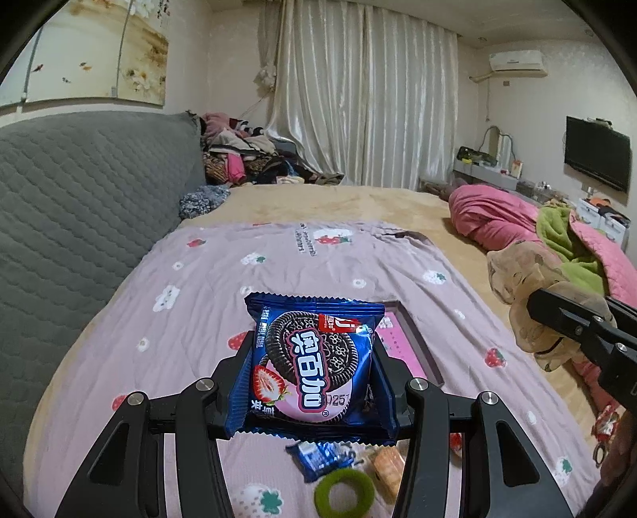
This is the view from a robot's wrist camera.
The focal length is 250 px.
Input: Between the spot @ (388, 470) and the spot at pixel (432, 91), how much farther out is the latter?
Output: Roughly 186.0 centimeters.
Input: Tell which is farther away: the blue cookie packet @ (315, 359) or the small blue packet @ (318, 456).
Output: The small blue packet.
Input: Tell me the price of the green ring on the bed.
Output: Can't tell from the photo.
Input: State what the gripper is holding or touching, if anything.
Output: The gripper is holding a blue snack packet with a dark cookie and a strawberry pictured on it.
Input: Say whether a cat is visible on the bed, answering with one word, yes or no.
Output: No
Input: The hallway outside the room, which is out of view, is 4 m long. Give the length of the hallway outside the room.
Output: 4 m
